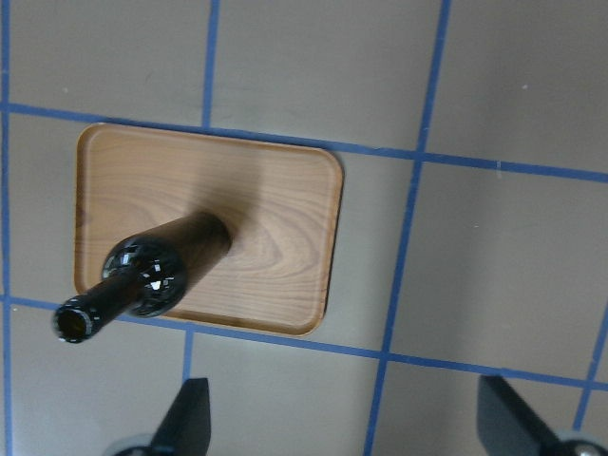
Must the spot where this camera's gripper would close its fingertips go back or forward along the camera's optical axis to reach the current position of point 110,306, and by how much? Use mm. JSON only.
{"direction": "forward", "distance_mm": 143}

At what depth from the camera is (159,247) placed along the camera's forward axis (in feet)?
1.21

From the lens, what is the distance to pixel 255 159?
0.50 meters

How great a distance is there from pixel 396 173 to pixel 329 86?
12.1 cm

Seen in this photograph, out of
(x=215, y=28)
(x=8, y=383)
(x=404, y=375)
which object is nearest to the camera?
(x=215, y=28)

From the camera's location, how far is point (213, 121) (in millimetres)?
500

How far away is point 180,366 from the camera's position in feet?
1.85

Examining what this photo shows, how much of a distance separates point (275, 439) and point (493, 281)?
33.9cm

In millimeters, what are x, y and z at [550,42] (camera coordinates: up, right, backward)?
(192, 252, -454)

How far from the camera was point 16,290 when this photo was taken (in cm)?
56.2

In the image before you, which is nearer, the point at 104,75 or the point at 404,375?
the point at 104,75

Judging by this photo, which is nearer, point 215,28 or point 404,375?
point 215,28

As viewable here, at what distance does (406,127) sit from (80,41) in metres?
0.38

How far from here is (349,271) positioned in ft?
1.70

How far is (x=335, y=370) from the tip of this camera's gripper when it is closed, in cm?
40.3

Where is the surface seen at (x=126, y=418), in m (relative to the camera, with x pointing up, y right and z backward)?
(-0.255, -0.242, -0.585)

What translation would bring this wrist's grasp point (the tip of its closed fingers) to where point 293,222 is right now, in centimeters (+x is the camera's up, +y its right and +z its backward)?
(6.4, -2.9, -35.2)

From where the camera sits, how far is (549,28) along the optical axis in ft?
1.48

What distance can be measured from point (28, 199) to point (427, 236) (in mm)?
482

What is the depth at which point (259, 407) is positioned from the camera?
0.56 m

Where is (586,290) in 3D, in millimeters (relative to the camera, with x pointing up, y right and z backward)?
(-72, 317, -499)

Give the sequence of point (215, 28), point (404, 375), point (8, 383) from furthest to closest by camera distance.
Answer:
point (8, 383), point (404, 375), point (215, 28)

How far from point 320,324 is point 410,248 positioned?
14.2 centimetres

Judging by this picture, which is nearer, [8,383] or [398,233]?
[398,233]

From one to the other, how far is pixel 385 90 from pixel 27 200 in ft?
1.47

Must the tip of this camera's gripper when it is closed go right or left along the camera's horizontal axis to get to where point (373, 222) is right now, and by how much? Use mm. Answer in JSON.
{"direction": "right", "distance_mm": 64}

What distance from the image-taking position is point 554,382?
0.52 meters
